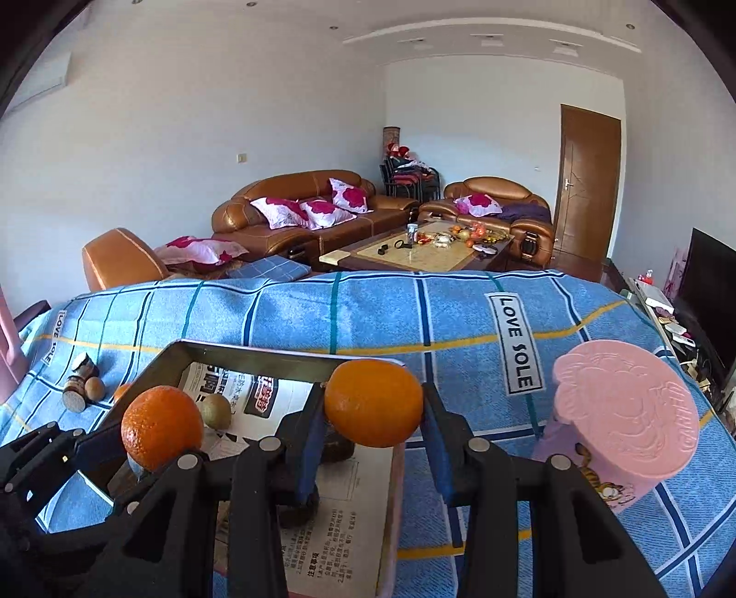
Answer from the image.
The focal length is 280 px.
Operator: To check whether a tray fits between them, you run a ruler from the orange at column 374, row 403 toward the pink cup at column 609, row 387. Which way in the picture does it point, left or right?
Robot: right
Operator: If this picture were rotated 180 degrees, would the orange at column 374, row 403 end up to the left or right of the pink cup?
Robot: right
